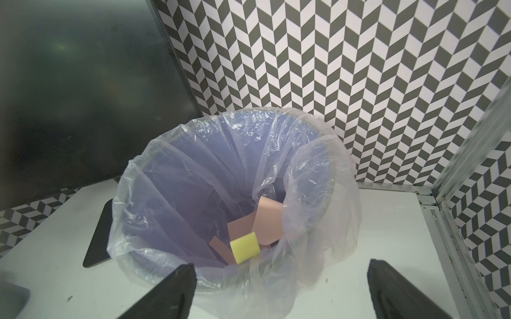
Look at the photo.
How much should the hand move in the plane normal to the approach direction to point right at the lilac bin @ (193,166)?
Move 12.2 centimetres to the left and 3.9 centimetres down.
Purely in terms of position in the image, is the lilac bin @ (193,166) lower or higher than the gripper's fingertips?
The lilac bin @ (193,166) is higher in the image.
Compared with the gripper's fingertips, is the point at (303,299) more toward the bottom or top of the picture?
The point at (303,299) is closer to the bottom edge than the gripper's fingertips.
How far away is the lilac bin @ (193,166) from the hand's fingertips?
Close to 22.9 centimetres.
